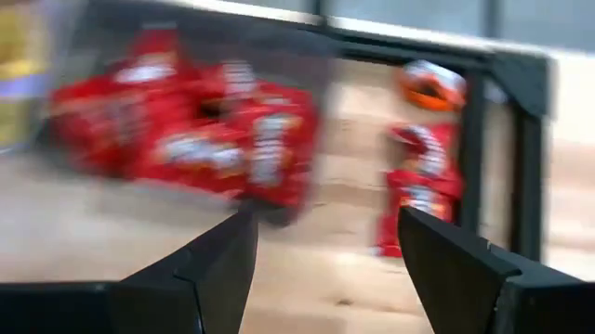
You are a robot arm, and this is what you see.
the orange candy at (432, 84) depth along approach from the jaw tips ... 18.9 cm
the orange candy at (432, 84) side relative to gripper (left/right) ... right
Up/down to aim the gripper at the orange candy at (432, 84) (camera frame) ... up
